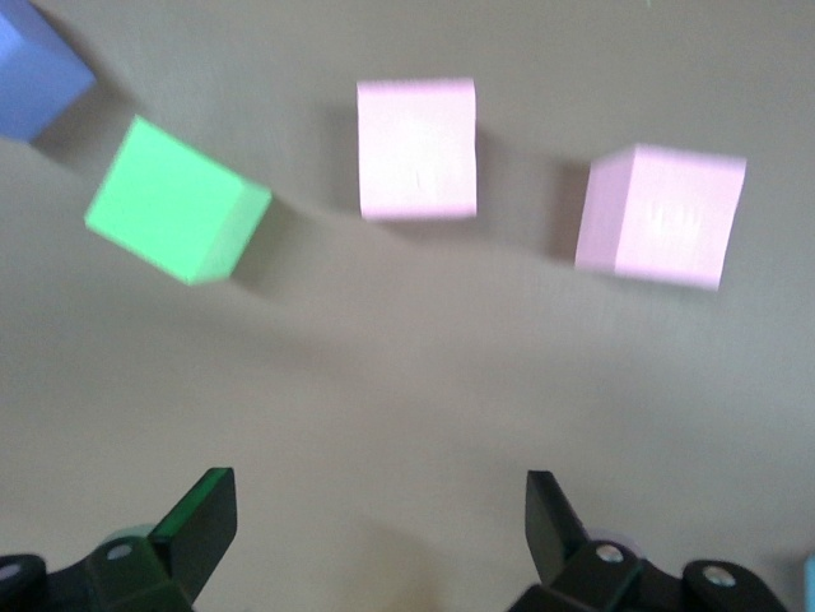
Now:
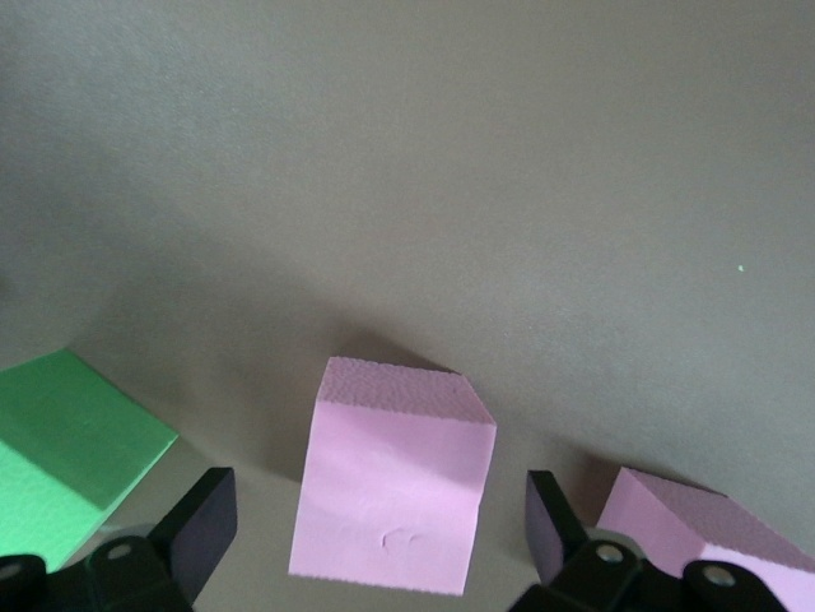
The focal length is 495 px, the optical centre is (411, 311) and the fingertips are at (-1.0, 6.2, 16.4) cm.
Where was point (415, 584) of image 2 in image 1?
[444, 204]
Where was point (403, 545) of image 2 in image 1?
[430, 180]
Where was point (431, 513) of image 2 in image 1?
[443, 150]
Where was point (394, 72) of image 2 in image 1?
out of view
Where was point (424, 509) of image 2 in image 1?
[438, 148]
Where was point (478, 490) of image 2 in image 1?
[470, 128]
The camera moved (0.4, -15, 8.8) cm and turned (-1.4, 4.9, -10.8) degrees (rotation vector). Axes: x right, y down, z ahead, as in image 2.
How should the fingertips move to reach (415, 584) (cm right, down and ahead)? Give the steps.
Match in image 1: (444, 204)
Lens distortion: small
Corrected for the turn = (444, 204) rotated by (1.4, -4.9, 10.8) degrees = (423, 196)
Shift in y = 196 - 584 = -388 px
Pixels from centre = 196 - 311 = -115 px
Depth = (focal length · move down - pixels from centre · move ahead) / shift = (495 · (-15) - (-115) · 8.8) / (-388) = (-7425 - (-1012)) / (-388) = -6413 / (-388) = 16.5 cm
Right of the camera = (x - centre x) · depth / focal length = (415 - 411) · 16.5 / 495 = 0.1 cm
Down from the camera = (y - centre y) · depth / focal length = (584 - 311) · 16.5 / 495 = 9.1 cm
From the fingertips = (right, down, depth) - fingertips = (0.1, 9.1, 16.5) - (-1.0, 6.2, 16.4) = (1.1, 2.9, 0.1) cm
Is that point where the fingertips would close? no
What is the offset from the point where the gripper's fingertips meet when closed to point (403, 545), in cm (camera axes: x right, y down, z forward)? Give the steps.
Match in image 1: (430, 180)
Lens distortion: small
Corrected for the turn = (430, 180) rotated by (1.4, -4.9, 10.8) degrees = (413, 169)
Shift in y = 169 - 545 = -376 px
Pixels from centre = 169 - 311 = -142 px
Depth = (focal length · move down - pixels from centre · move ahead) / shift = (495 · (-15) - (-142) · 8.8) / (-376) = (-7425 - (-1249.6)) / (-376) = -6175.4 / (-376) = 16.4 cm
Right of the camera = (x - centre x) · depth / focal length = (403 - 411) · 16.4 / 495 = -0.3 cm
Down from the camera = (y - centre y) · depth / focal length = (545 - 311) · 16.4 / 495 = 7.8 cm
From the fingertips = (right, down, depth) - fingertips = (-0.3, 7.8, 16.4) - (-1.0, 6.2, 16.4) = (0.7, 1.6, 0.0) cm
Is that point where the fingertips would close? maybe
